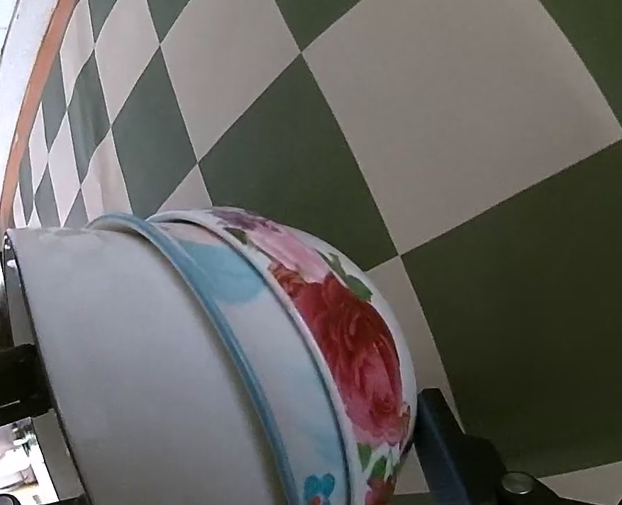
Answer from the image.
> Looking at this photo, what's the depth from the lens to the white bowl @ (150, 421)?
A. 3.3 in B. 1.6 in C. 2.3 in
C
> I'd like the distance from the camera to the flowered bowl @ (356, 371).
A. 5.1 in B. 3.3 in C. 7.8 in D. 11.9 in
B
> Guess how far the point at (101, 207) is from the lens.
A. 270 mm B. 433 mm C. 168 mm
A
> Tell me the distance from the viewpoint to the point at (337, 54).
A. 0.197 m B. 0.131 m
B
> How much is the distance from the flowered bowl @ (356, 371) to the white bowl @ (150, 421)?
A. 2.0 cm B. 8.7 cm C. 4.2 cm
C
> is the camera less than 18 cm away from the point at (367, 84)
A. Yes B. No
A
